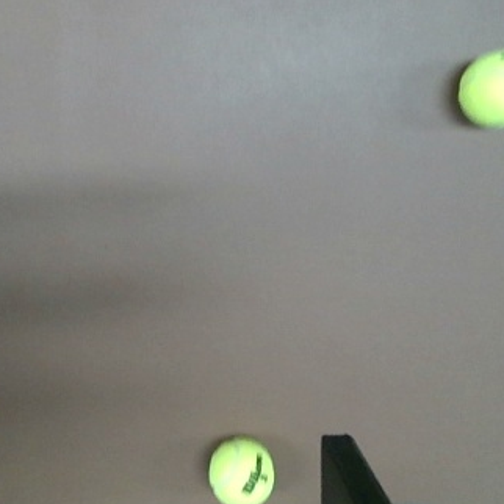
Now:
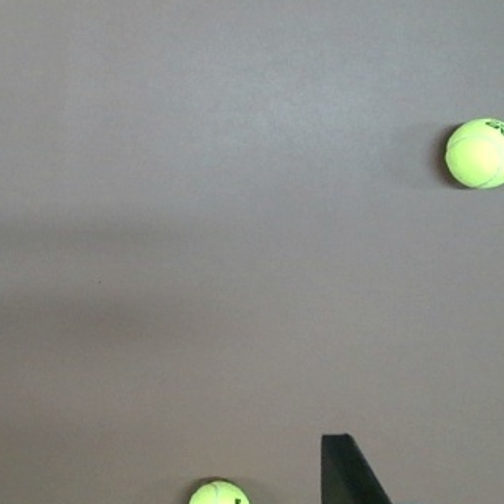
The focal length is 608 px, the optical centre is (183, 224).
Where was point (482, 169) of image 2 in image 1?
[498, 107]
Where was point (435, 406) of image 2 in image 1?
[455, 352]
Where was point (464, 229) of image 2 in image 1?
[480, 170]
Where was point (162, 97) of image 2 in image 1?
[158, 50]
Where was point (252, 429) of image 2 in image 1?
[270, 386]
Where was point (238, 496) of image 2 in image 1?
[260, 453]
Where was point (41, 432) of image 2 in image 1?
[57, 400]
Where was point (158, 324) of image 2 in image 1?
[169, 286]
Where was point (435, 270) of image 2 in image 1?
[452, 214]
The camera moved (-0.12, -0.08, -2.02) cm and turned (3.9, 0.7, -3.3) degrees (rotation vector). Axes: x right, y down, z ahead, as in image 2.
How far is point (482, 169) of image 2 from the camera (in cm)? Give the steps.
Same point in image 1: (498, 107)
Lens distortion: small
With the camera's turn undone = (498, 107) rotated by (-3.9, -0.7, 3.3) degrees = (491, 168)
Shift in x = 491 - 482 = 9 px, too small to triangulate
Depth by eye ≈ 56.1 cm
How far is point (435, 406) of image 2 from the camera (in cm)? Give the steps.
Same point in image 1: (455, 352)
Lens distortion: small
With the camera's turn undone = (455, 352) rotated by (-3.9, -0.7, 3.3) degrees = (442, 411)
Shift in x = 442 - 435 = 7 px, too small to triangulate
Depth by eye ≈ 64.7 cm
